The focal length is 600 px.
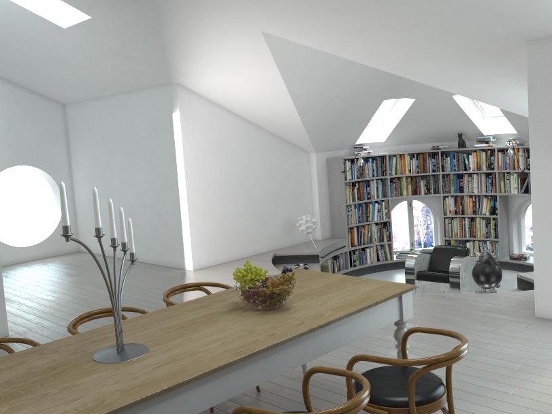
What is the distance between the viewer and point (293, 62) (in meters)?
7.01

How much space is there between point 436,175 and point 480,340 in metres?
5.90

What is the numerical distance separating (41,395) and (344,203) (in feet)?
26.1

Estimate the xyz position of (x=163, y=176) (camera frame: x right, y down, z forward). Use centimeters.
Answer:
(-162, -44, 869)

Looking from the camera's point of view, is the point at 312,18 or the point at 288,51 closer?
the point at 312,18

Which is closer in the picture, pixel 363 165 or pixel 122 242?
pixel 122 242

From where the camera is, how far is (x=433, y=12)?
5094 millimetres

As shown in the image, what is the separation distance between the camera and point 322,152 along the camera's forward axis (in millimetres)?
10185

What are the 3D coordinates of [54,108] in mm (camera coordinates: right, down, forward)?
(-3858, -1710, 10420)

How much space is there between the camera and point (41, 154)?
33.8ft

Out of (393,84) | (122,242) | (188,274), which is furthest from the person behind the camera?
(393,84)

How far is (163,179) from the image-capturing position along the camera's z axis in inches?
343

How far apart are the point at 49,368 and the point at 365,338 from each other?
122 inches

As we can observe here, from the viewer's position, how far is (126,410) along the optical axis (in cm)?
239

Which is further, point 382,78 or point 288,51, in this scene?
point 382,78

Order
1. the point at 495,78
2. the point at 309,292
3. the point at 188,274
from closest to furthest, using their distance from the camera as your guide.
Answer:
the point at 309,292
the point at 495,78
the point at 188,274

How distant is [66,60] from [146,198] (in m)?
2.26

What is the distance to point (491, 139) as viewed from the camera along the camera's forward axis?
397 inches

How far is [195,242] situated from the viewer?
8496 mm

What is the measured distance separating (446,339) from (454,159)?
5906 mm

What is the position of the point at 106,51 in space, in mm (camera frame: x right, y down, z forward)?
(-2155, -1977, 7605)

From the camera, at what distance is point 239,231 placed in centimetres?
909

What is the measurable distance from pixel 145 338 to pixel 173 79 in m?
5.55
